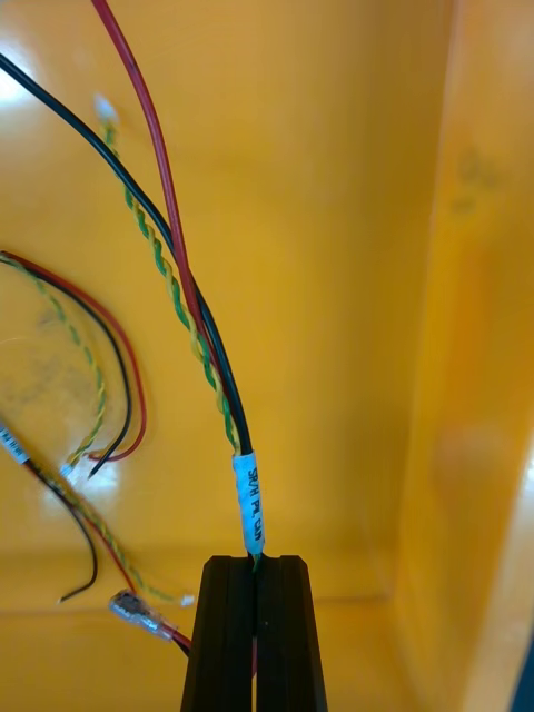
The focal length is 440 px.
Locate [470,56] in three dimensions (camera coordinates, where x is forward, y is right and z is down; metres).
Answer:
(0.121, 0.059, -0.084)

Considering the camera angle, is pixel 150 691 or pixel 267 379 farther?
pixel 150 691

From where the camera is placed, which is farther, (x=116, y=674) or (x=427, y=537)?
(x=116, y=674)

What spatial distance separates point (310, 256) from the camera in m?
0.152

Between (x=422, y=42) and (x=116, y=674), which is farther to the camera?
(x=116, y=674)

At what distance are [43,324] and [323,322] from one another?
0.333 ft

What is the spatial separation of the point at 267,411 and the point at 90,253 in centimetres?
8.7

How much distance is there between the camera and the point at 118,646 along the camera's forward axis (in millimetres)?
207

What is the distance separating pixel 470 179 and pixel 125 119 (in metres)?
0.104

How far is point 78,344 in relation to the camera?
16.2 cm

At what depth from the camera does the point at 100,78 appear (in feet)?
0.423

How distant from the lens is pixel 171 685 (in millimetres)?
192

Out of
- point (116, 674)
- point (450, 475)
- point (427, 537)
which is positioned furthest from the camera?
point (116, 674)

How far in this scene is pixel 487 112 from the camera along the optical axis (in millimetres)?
115

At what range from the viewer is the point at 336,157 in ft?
0.457

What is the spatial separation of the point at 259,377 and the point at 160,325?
0.138 ft

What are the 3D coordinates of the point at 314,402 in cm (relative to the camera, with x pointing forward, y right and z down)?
(17.5, 2.2, 1.8)

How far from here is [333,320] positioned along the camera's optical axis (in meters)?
0.161

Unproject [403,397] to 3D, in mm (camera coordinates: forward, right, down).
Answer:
(174, 58, 17)

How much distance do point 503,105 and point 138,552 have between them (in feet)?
0.710

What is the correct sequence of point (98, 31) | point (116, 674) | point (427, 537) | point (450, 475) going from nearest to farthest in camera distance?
point (98, 31) < point (450, 475) < point (427, 537) < point (116, 674)

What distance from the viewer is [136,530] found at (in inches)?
7.83

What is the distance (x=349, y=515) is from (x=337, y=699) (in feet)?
0.255
